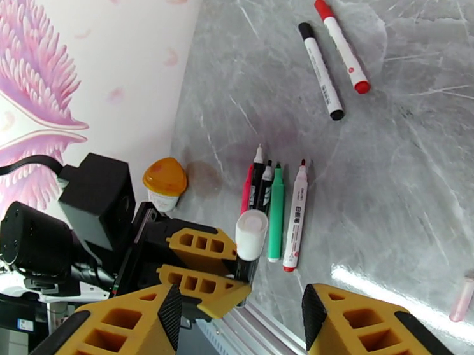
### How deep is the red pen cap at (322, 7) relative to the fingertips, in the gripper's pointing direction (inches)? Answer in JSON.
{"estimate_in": 10.8}

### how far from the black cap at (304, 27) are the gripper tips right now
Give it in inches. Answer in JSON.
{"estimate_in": 12.5}

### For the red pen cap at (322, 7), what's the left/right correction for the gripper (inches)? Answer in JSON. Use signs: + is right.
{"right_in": 3.9}

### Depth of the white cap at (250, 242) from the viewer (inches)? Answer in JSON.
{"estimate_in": 5.7}

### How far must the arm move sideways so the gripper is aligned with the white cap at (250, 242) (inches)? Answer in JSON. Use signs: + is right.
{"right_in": 0.1}

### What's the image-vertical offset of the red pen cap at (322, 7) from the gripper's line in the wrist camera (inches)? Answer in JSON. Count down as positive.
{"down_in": -5.0}

